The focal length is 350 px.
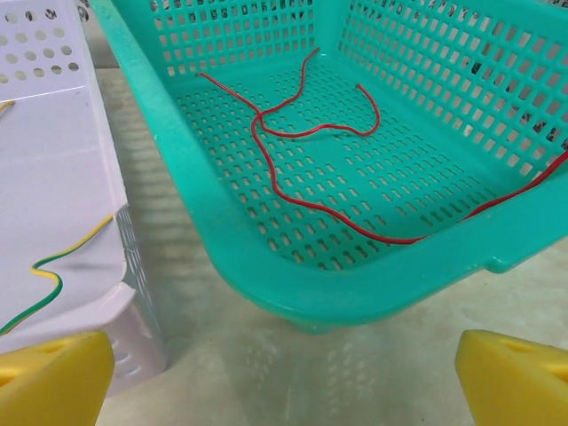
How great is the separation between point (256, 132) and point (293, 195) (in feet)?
0.266

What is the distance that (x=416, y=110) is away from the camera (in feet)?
1.010

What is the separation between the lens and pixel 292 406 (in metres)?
0.158

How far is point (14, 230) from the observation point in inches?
8.69

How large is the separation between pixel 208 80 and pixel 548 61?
28.0cm

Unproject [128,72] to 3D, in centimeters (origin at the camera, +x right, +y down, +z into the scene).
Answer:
(-7.0, -6.5, 15.5)

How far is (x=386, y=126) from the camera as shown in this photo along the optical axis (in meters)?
0.304

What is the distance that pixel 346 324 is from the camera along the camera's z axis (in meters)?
0.079

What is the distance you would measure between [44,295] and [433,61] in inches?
12.61

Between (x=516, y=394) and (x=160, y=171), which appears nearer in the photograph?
(x=516, y=394)

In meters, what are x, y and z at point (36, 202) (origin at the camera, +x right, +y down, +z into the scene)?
(-0.170, -0.010, 0.237)

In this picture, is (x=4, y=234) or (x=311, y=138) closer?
(x=4, y=234)

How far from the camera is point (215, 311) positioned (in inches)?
7.42

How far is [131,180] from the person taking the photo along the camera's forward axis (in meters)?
0.259

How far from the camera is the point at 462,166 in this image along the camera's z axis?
26.8 cm

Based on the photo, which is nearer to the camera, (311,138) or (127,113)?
(311,138)

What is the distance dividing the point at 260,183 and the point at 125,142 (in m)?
0.127

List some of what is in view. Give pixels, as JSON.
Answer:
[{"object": "thin red cable", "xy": [306, 204]}]
